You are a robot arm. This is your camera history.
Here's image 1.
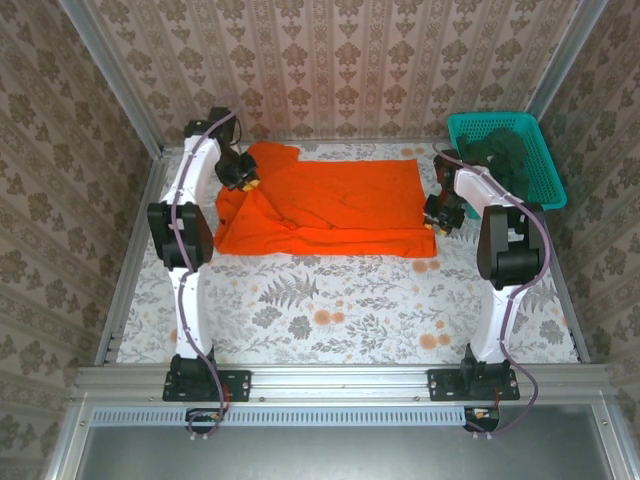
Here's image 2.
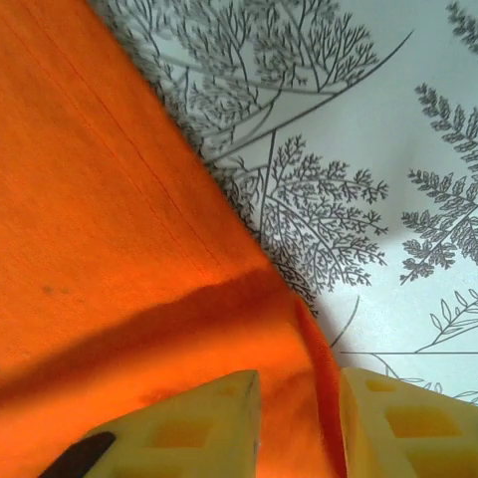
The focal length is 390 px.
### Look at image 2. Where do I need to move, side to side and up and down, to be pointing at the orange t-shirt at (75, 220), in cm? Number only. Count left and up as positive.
[6.5, 2.9]

